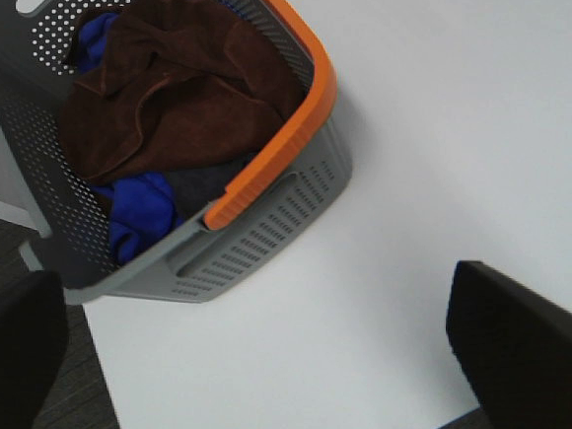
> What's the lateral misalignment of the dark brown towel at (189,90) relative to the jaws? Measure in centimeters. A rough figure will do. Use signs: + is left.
6
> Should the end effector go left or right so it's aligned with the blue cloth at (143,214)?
left
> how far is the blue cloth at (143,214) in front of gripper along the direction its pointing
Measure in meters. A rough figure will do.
0.34
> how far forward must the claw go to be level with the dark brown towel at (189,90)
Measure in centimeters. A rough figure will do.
40
